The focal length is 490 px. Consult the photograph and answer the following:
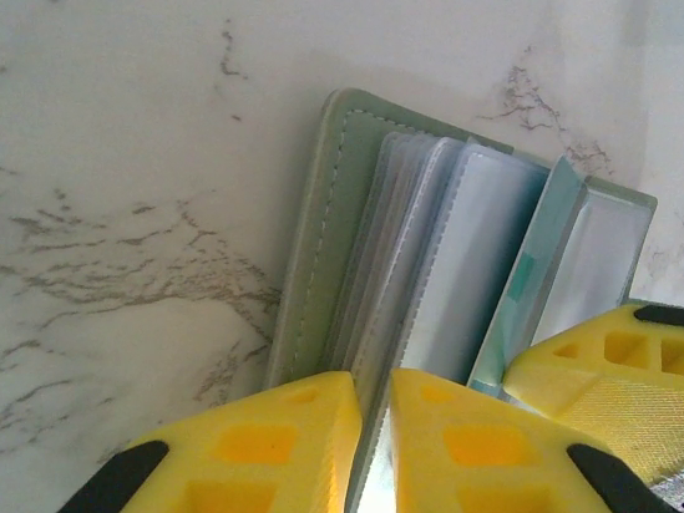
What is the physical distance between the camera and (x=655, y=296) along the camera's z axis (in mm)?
229

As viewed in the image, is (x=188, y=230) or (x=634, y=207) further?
(x=634, y=207)

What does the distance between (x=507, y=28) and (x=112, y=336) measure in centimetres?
10.0

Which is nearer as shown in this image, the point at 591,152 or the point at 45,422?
the point at 45,422

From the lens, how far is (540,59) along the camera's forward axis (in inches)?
4.57

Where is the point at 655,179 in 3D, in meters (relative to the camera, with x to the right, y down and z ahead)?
(0.124, -0.030, 0.185)

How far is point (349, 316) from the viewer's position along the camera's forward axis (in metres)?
0.09

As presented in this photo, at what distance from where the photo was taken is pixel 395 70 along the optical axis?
0.09 m

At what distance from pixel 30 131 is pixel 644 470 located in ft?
0.52

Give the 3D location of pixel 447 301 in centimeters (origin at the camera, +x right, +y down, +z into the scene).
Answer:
(2.3, 1.0, 10.3)

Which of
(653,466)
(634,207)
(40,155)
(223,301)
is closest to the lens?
(40,155)

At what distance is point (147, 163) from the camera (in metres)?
0.07

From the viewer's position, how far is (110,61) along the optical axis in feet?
0.20

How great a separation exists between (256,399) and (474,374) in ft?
0.20

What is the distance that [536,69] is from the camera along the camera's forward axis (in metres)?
0.12

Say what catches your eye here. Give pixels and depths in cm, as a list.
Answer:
- holder (339,232): 9.1 cm

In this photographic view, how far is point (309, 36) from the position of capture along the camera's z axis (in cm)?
7.8

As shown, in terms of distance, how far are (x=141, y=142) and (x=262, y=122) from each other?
0.02m
